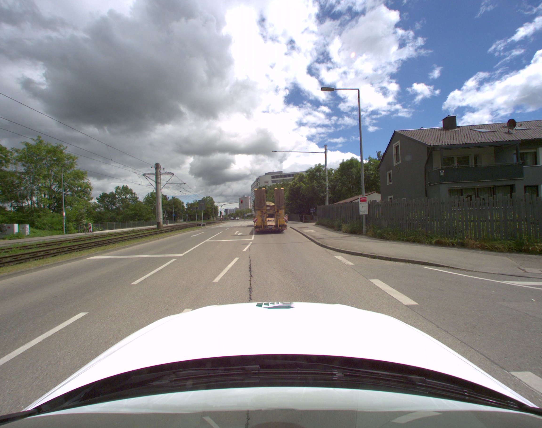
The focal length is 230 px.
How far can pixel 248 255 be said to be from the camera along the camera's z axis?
862cm

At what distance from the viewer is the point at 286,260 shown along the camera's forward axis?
7505mm

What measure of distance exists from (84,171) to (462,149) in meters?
44.7

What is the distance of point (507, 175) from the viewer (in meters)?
15.6

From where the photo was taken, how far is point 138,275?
6.01 m

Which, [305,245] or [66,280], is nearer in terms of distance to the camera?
[66,280]

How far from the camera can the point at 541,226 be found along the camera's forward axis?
7.76 metres

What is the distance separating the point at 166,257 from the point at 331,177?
29.1 metres

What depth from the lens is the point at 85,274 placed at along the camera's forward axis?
626 centimetres

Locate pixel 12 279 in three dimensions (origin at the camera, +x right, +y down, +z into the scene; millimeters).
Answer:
(-6610, 1644, 5879)

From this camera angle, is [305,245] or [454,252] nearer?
[454,252]

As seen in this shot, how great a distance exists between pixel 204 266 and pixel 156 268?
1.42m

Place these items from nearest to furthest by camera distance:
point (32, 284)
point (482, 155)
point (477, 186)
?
point (32, 284), point (477, 186), point (482, 155)

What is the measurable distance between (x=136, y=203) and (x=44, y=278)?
2281 inches

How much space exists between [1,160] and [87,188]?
10352 millimetres

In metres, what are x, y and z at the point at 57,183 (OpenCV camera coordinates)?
(-30.02, -4.27, 32.38)

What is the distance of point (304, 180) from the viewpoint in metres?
40.1

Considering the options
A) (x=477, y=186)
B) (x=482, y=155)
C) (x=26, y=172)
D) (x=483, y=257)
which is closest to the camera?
(x=483, y=257)

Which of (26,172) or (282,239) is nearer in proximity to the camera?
(282,239)

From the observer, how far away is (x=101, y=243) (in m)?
15.6

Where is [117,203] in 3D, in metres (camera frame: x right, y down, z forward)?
(-42.30, -2.87, 63.53)

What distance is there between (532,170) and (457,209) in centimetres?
1408

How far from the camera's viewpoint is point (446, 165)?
1789 centimetres
